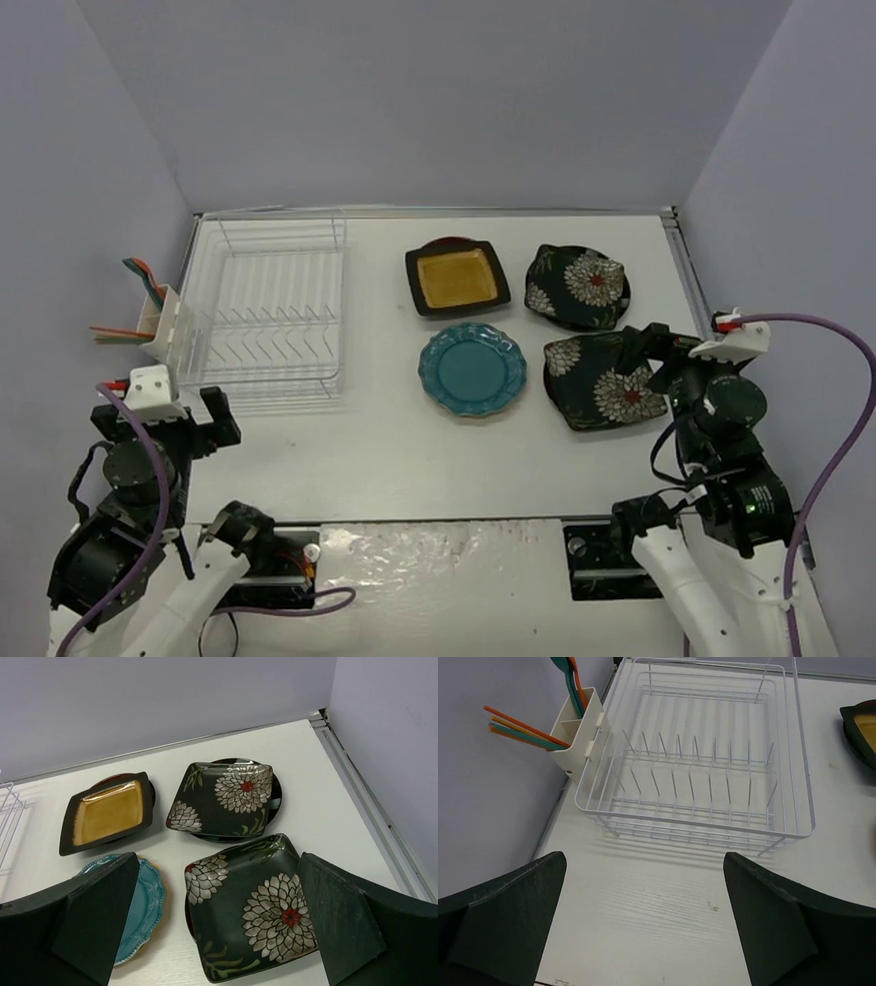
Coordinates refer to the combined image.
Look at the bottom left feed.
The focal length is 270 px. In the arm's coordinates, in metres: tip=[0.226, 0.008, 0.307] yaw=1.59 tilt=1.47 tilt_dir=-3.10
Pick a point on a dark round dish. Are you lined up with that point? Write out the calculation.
Dark round dish: pixel (276, 797)
Where the gripper would land if it went straight down: (255, 949)
Error right in the image ≈ 0.060 m
Error up in the image ≈ 0.270 m
Image right, in the arm's axes = (cos(yaw), sin(yaw)) = (cos(1.59), sin(1.59)) = (-0.019, 1.000)
Image up, in the arm's axes = (-sin(yaw), cos(yaw)) = (-1.000, -0.019)
Move = error right × image right + error up × image up = 0.060 × (-0.019, 1.000) + 0.270 × (-1.000, -0.019) = (-0.271, 0.055) m
Target = tip + move = (0.226, 0.008) + (-0.271, 0.055) = (-0.045, 0.063) m
Distance to move = √((-0.271)² + 0.055²) = 0.277 m
Lined up (within 0.02 m)? 0.277 ≥ 0.02, so no
